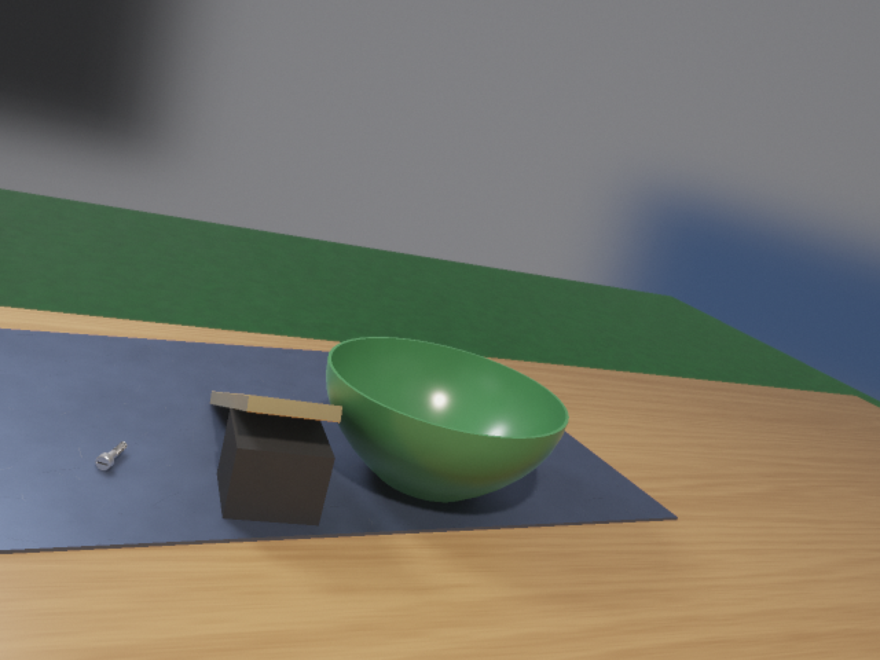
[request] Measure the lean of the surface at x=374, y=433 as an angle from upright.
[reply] About 21°.
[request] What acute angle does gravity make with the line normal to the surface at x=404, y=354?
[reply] About 79°.
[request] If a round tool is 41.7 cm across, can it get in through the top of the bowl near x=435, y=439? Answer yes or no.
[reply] No.
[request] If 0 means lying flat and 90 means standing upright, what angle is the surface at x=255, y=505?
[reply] About 90°.
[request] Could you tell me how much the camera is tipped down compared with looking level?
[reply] About 15°.
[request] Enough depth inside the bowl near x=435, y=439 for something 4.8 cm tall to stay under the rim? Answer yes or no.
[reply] Yes.
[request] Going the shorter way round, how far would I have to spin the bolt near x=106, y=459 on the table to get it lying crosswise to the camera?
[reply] About 85°.
